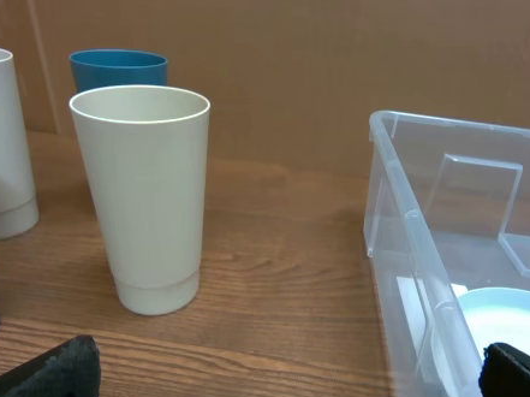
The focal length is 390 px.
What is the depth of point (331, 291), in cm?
37.3
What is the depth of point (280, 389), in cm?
27.6
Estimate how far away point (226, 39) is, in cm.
53.4
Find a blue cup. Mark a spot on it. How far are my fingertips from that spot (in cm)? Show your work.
Where the fingertips would meet: at (289, 356), depth ≈ 9.5 cm
Blue cup: at (103, 67), depth ≈ 34.3 cm
Forward = object depth - fingertip depth = 34.3 - 9.5 = 24.8 cm
Right of the fingertips ≈ -16.7 cm
Down from the fingertips ≈ -16.6 cm
Straight-line distance = sqrt(forward^2 + right^2 + down^2) = sqrt(24.8^2 + (-16.7)^2 + (-16.6)^2) = 34.2 cm
